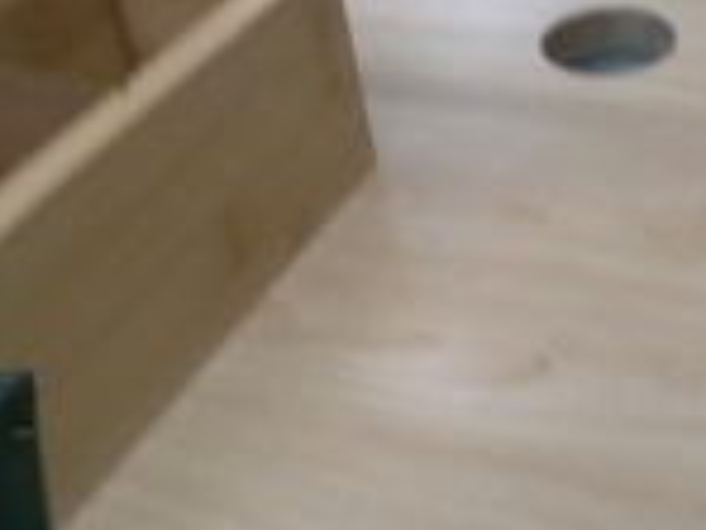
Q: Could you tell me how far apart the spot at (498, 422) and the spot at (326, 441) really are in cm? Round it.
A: The spot at (498, 422) and the spot at (326, 441) are 4 cm apart.
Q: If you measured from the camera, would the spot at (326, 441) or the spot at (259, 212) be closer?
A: Of the spot at (326, 441) and the spot at (259, 212), the one in front from the camera's view is the spot at (326, 441).
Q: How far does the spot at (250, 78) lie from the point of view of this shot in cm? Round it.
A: The camera sees the spot at (250, 78) at a depth of 29 cm.
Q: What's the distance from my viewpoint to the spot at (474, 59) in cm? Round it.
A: The spot at (474, 59) has a depth from the camera of 39 cm.
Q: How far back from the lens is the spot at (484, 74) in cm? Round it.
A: The range from the camera to the spot at (484, 74) is 38 cm.
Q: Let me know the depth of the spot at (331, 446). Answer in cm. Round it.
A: From the lens, the spot at (331, 446) is about 26 cm away.
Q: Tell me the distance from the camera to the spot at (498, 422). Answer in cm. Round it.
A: The z-distance from the camera to the spot at (498, 422) is 25 cm.
